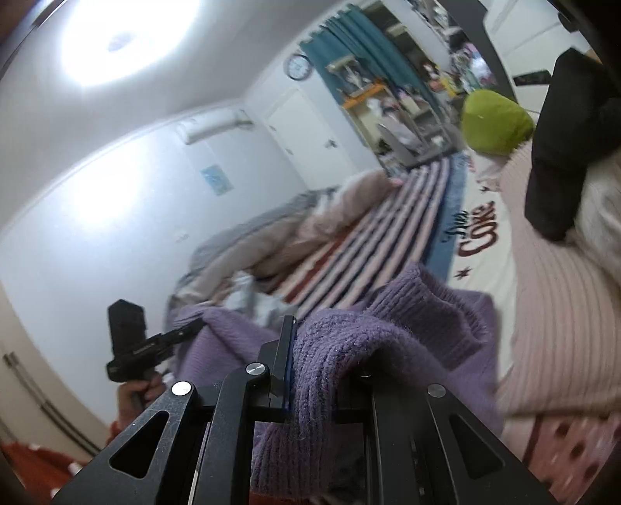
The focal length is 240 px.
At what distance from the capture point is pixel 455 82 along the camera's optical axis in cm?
105.5

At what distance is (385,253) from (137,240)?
263.3cm

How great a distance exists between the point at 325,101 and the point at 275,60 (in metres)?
1.09

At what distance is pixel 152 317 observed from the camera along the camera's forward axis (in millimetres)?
2178

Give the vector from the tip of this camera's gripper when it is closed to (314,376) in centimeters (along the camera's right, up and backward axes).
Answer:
(0.1, -0.1, 5.6)

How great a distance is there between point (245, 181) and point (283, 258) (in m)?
2.63

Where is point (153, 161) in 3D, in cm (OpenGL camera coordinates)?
(-192.4, 126.7, -235.1)

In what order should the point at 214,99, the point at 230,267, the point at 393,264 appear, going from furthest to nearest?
the point at 214,99 > the point at 230,267 > the point at 393,264

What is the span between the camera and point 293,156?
375.3 cm

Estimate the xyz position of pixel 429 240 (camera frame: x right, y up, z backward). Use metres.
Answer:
(0.325, 0.058, -0.576)

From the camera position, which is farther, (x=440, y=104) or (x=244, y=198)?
(x=244, y=198)

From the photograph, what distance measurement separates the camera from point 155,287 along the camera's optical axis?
88.77 inches

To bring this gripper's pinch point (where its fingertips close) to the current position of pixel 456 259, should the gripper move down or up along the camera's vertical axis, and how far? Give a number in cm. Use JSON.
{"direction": "up", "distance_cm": 4.3}

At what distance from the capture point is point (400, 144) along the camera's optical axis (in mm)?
1674

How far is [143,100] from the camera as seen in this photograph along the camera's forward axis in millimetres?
1719

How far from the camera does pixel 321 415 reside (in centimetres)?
6.6

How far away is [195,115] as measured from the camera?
2711 millimetres

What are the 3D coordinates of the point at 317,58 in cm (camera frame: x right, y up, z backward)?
(13.4, 272.4, -233.4)

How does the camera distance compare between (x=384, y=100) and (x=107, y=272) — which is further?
(x=384, y=100)

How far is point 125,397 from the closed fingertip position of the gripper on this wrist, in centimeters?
33.5

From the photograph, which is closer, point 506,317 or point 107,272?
point 506,317

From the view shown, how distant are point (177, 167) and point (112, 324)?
299.1cm

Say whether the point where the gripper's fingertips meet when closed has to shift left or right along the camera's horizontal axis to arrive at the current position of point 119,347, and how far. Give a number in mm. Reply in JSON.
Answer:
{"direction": "left", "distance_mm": 274}

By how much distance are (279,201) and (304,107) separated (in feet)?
5.04

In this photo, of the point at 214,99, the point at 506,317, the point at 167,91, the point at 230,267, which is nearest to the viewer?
the point at 506,317

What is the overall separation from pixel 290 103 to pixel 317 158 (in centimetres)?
101.0

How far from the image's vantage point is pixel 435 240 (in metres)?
0.56
